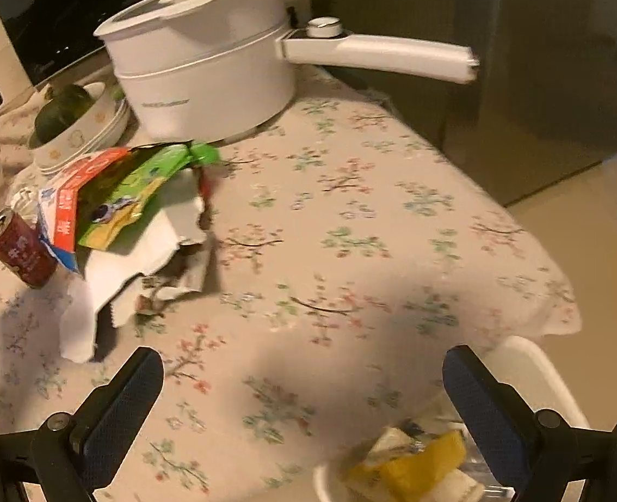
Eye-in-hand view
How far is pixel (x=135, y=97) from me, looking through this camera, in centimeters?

~31.6 centimeters

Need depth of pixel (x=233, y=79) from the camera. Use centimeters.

~31.0 centimeters

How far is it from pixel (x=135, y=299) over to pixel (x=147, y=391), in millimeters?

~158 millimeters

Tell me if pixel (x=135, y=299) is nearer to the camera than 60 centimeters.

yes

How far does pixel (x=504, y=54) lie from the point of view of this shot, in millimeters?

~316 millimeters

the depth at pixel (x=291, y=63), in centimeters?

~33.8 centimeters

